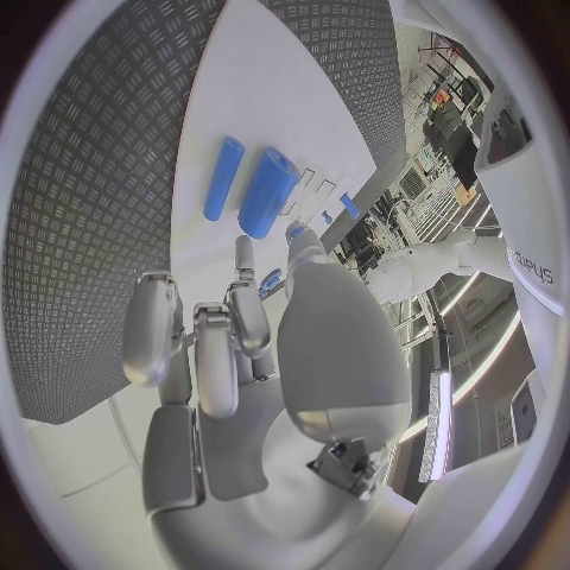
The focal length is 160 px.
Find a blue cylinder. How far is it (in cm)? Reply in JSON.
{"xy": [276, 177], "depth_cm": 10.9}
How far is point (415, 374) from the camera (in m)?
1.574
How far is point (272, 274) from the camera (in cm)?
38.9
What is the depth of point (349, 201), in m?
0.269
